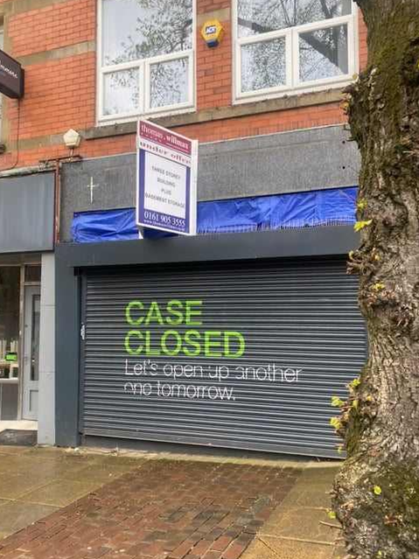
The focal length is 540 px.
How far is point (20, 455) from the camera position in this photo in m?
7.02

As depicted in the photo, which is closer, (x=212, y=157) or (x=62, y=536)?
(x=62, y=536)

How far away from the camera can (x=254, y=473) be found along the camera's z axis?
5910mm

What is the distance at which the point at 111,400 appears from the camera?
23.8ft

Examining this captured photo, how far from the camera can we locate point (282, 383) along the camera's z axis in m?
6.48

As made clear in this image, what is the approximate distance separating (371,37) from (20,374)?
777 cm

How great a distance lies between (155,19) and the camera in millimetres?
7773

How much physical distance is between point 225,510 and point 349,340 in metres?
2.48

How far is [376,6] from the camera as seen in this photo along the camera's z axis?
2.63 metres

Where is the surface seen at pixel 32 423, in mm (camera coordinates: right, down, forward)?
(-2821, 2305, 8523)

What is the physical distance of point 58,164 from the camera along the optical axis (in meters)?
7.71

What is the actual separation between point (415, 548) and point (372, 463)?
1.12 ft

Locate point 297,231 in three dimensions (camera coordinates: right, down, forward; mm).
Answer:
(1030, -560, 6282)

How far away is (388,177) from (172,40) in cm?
619

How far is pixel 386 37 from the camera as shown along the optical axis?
8.23 ft

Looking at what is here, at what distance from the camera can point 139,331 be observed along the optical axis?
7203 millimetres

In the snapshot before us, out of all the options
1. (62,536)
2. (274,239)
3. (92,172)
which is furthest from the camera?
(92,172)

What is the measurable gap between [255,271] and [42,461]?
3582 millimetres

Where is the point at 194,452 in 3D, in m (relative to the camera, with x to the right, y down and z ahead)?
(-0.19, 2.21, 6.79)

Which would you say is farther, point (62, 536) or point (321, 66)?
point (321, 66)

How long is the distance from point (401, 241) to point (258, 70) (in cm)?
539

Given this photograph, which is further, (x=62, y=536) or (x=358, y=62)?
(x=358, y=62)

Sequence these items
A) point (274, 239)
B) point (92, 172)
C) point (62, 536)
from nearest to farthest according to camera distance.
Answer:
point (62, 536) < point (274, 239) < point (92, 172)
